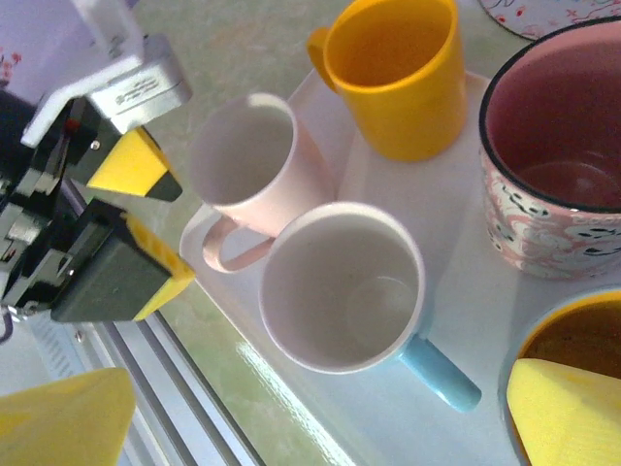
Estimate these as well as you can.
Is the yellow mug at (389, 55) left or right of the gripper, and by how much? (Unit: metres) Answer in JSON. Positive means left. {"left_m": -0.055}
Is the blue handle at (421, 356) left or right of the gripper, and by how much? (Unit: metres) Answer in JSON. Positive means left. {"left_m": -0.045}
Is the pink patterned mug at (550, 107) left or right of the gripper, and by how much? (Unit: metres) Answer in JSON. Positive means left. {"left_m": -0.122}
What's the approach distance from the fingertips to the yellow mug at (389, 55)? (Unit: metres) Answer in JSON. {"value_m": 0.243}
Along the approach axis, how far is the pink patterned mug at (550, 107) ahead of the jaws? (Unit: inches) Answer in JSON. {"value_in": 5.3}
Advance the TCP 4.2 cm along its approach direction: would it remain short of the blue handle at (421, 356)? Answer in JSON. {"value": true}
